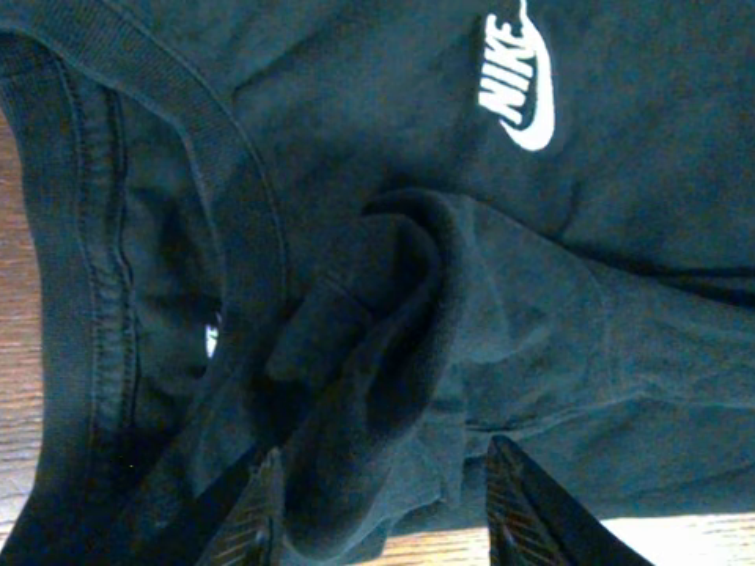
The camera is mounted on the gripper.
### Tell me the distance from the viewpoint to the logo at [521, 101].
14.9 cm

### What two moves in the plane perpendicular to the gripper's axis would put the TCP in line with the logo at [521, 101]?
3.9 cm to the right, then 5.5 cm up

